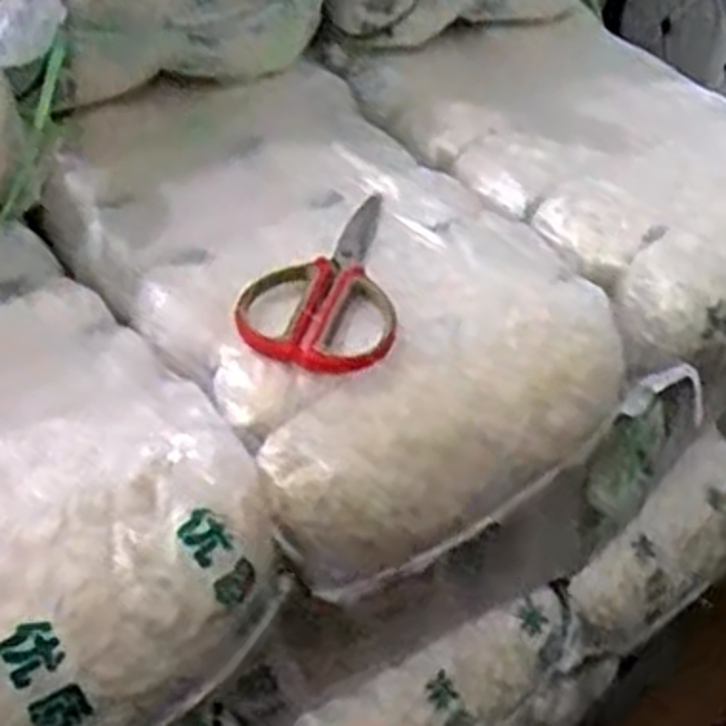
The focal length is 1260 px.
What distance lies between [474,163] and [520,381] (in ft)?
0.805

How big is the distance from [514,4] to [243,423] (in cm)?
52.0

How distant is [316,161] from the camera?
905mm

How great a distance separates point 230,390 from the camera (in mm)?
741

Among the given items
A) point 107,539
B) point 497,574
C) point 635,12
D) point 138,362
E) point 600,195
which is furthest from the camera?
point 635,12

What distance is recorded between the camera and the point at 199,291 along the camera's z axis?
0.803m

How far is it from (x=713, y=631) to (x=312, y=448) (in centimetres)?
99.5

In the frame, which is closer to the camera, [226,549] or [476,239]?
[226,549]

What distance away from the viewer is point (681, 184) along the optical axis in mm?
935

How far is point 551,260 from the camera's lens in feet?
2.766

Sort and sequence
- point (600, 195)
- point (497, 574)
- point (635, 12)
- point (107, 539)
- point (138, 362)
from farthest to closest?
1. point (635, 12)
2. point (497, 574)
3. point (600, 195)
4. point (138, 362)
5. point (107, 539)

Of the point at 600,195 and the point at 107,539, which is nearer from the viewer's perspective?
the point at 107,539

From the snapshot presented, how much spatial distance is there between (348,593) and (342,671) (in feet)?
0.734

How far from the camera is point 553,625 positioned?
43.07 inches

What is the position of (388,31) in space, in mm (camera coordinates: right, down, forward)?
(21, -268, 1003)

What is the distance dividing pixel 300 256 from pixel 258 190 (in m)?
0.094

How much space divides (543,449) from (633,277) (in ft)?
0.507

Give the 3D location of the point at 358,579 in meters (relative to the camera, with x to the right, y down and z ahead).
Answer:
(-0.003, 0.133, 0.790)

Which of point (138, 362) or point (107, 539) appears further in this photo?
point (138, 362)

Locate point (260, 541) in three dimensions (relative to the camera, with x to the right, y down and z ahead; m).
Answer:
(-0.057, 0.100, 0.718)

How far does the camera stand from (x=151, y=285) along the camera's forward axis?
0.809m

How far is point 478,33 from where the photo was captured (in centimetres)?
108.1

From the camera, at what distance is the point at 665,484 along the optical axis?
116.1 cm
